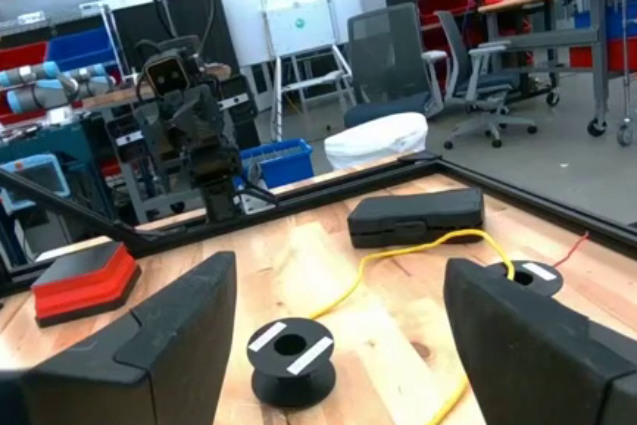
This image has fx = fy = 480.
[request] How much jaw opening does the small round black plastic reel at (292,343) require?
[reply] 5.7 centimetres
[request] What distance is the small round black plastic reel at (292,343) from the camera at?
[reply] 37.9 centimetres
